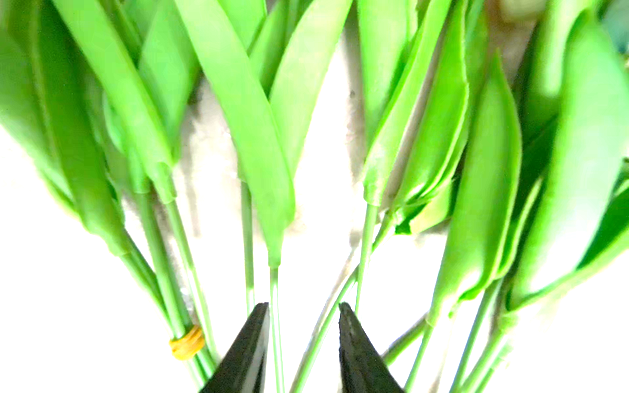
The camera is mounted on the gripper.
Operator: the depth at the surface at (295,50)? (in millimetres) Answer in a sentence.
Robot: It's about 80 mm away.
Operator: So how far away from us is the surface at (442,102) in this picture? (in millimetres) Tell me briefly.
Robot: 91 mm from the camera.
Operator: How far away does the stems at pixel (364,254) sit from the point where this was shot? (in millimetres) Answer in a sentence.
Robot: It's roughly 106 mm from the lens.
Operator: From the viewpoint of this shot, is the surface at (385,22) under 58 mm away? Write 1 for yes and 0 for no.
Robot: 0
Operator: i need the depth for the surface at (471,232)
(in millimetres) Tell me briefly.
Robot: Roughly 91 mm from the viewpoint.
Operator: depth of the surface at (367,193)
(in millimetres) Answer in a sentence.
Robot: It's about 99 mm away.
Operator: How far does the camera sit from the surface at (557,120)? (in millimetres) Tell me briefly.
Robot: Close to 77 mm.
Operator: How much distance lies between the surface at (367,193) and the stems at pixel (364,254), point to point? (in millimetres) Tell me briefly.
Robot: Straight line: 29 mm.
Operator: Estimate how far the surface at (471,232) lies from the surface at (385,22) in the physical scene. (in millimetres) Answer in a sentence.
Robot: They're about 85 mm apart.
